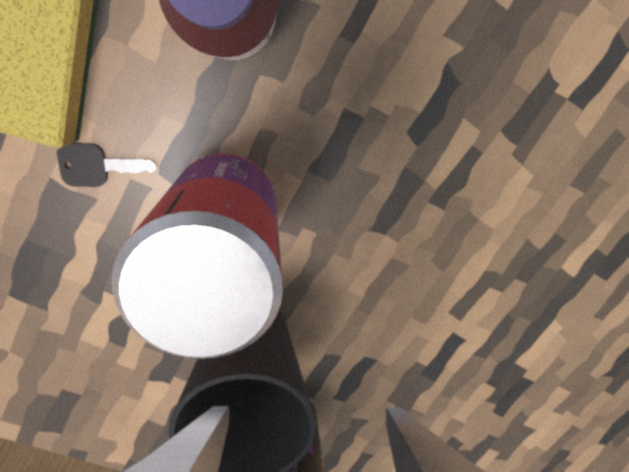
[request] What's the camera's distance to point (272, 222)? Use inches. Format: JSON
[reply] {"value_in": 7.7}
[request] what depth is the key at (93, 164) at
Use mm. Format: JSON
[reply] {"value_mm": 251}
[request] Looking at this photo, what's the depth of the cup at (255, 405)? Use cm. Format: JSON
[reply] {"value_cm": 28.1}
